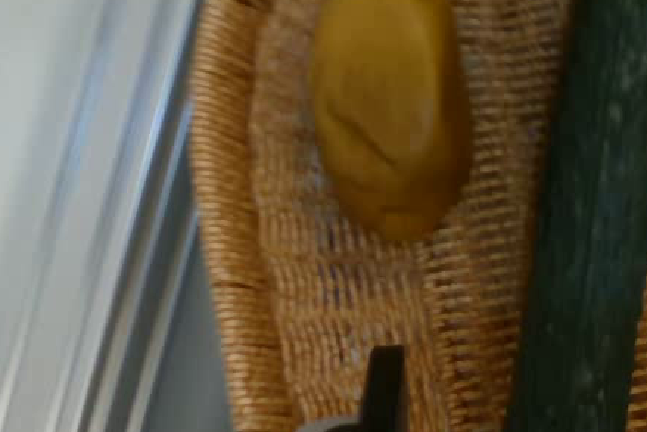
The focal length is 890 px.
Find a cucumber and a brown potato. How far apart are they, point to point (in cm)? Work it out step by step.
Cucumber: pixel (610, 189), depth ≈ 26.9 cm
Brown potato: pixel (391, 100), depth ≈ 28.5 cm
Gap in the image plane ≈ 7.3 cm
Depth gap = 28.5 - 26.9 = 1.6 cm
Total distance = sqrt(gap in the image plane^2 + depth gap^2) = sqrt(7.3^2 + 1.6^2) = 7.5 cm
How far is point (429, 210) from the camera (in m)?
0.297
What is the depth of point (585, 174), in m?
0.272
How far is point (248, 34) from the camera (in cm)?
30.4
